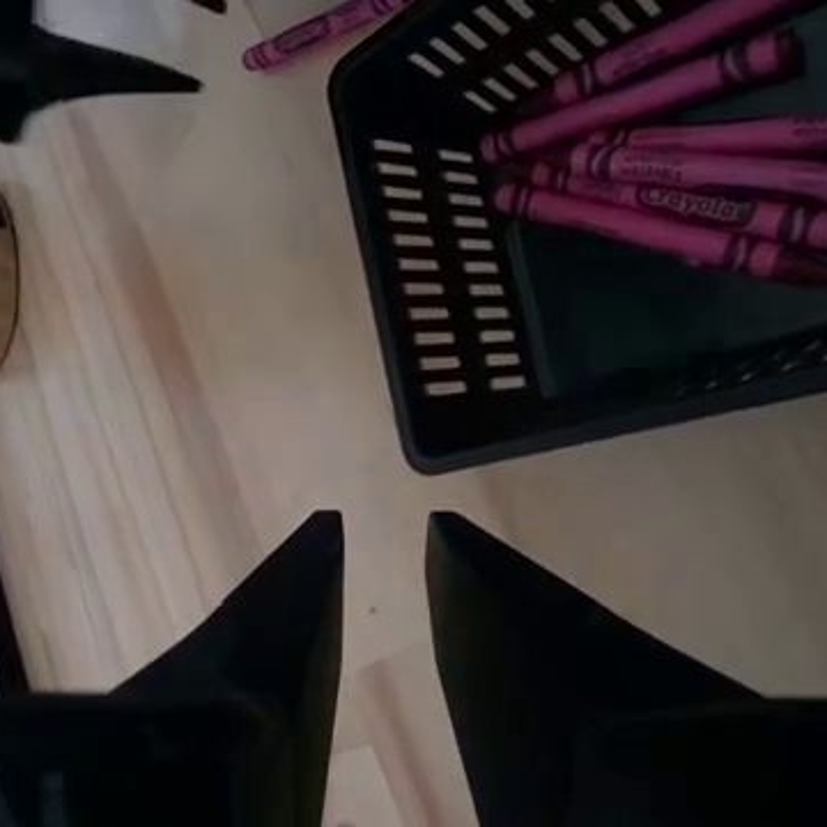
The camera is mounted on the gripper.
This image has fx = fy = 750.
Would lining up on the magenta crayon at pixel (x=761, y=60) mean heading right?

yes

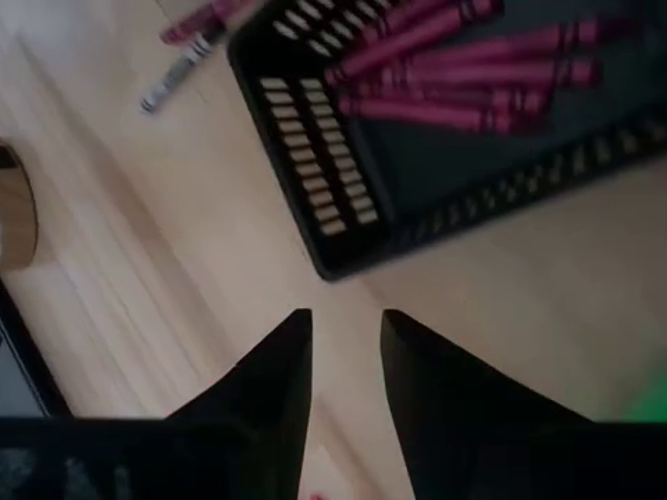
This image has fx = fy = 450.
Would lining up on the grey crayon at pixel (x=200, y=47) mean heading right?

no

